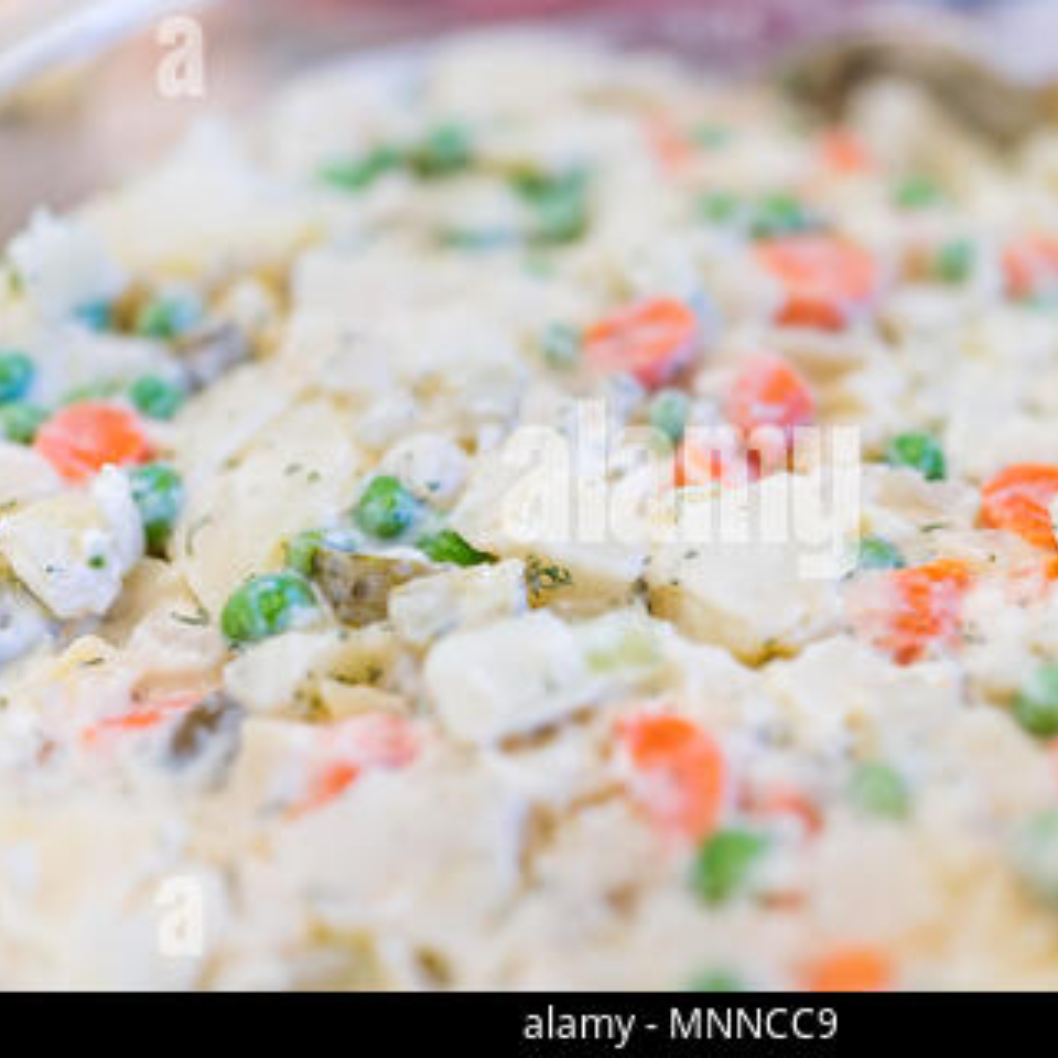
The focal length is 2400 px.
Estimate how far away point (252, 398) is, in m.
0.244
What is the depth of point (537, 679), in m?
0.194
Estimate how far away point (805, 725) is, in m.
0.194
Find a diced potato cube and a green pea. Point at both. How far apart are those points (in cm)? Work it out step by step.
Diced potato cube: at (745, 576), depth ~ 20.9 cm
Green pea: at (266, 606), depth ~ 20.8 cm
Offset across the image ~ 4.2 cm
Depth offset = 20.9 - 20.8 = 0.1 cm
Straight-line distance = sqrt(offset across the image**2 + depth offset**2) = sqrt(4.2**2 + 0.1**2) = 4.2 cm
